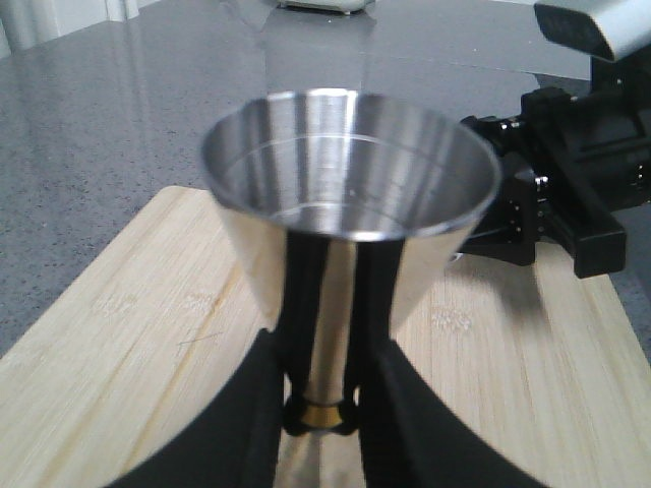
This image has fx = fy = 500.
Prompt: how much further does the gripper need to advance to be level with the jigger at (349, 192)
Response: 1.0cm

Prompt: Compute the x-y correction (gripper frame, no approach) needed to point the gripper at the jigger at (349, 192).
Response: right 0.6cm, up 3.9cm

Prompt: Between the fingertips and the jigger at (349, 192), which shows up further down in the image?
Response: the fingertips

